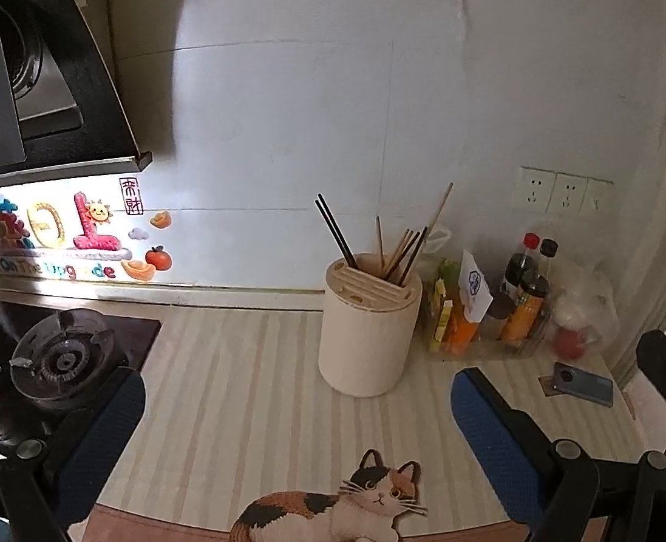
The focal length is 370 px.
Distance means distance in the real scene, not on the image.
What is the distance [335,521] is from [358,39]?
2.336 ft

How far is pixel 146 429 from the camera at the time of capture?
52.8 centimetres

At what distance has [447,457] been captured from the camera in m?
0.532

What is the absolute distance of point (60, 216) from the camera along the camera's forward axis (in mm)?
654

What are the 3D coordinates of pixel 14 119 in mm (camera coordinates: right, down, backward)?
(-400, -194, -313)

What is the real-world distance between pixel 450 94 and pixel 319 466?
628mm

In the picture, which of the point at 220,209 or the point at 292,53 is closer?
the point at 292,53

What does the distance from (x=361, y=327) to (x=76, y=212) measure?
2.080 feet

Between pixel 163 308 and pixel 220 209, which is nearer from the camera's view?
pixel 220 209

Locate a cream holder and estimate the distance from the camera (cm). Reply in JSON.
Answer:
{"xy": [369, 335], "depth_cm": 53.3}

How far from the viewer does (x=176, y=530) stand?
15.73 inches

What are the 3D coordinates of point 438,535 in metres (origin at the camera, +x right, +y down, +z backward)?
(0.161, 0.379, -0.422)

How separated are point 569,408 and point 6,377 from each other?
1160 millimetres

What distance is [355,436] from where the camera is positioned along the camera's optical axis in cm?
56.3

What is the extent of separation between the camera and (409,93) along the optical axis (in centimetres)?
54.7

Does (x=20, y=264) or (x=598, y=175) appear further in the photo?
(x=20, y=264)

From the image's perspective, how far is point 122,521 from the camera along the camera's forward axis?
15.37 inches

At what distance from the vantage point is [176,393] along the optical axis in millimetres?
599
